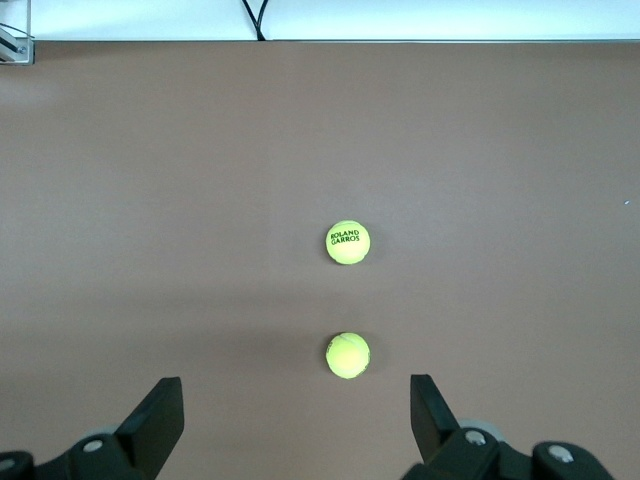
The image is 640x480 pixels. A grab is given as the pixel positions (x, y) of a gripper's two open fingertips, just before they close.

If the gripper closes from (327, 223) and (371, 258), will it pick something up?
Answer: Yes

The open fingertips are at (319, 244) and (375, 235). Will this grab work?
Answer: Yes

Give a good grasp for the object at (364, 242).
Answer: [[343, 215], [352, 269]]

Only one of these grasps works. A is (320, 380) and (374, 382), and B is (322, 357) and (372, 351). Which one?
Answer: B

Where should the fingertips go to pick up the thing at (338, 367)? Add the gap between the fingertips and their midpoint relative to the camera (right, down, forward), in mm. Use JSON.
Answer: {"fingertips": [[321, 357], [374, 349]], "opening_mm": 84, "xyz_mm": [40, 176, 607]}

